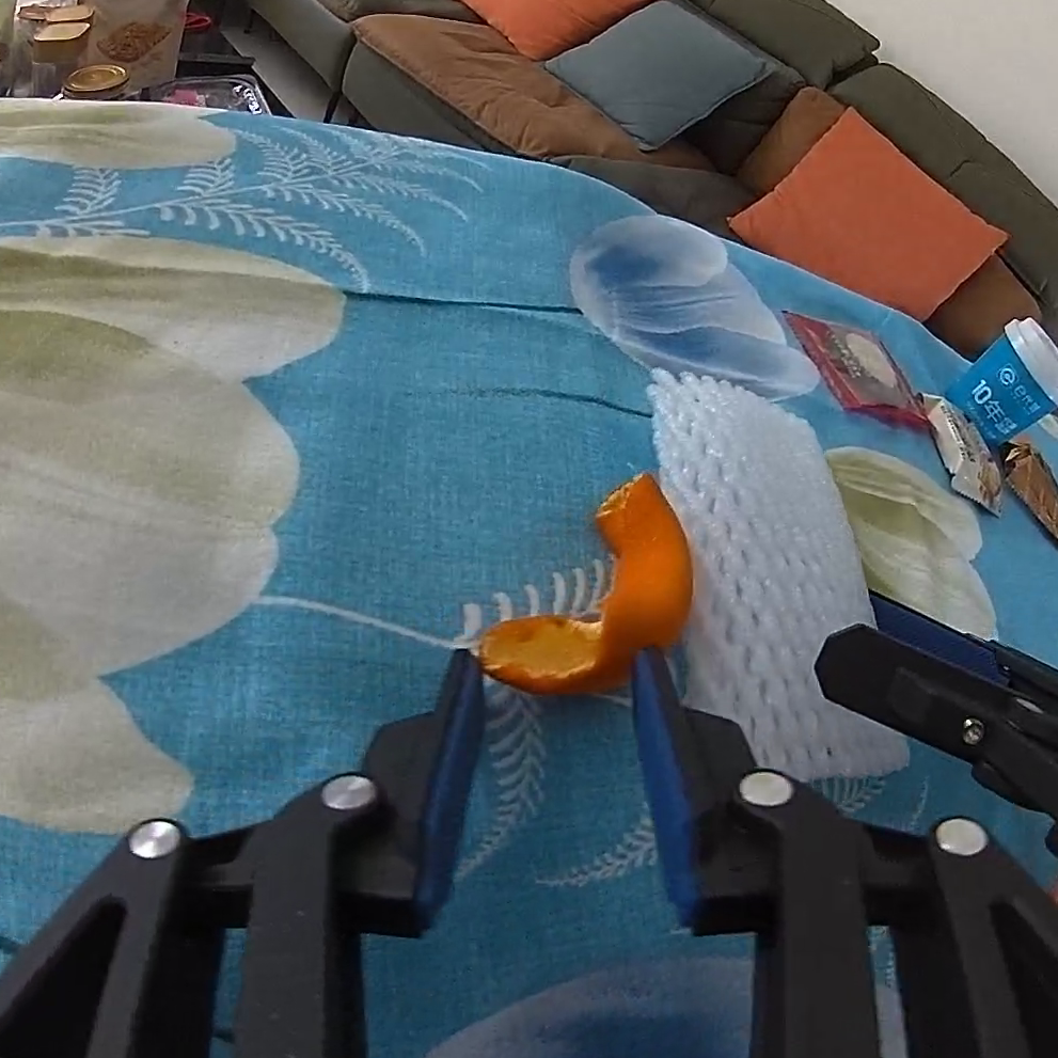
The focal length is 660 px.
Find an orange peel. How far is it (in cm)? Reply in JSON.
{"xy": [606, 606], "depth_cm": 13.0}
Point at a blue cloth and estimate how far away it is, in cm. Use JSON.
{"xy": [126, 665], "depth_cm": 9.5}
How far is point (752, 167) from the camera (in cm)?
126.6
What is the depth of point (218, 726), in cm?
9.8
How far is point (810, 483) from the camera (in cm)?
17.4
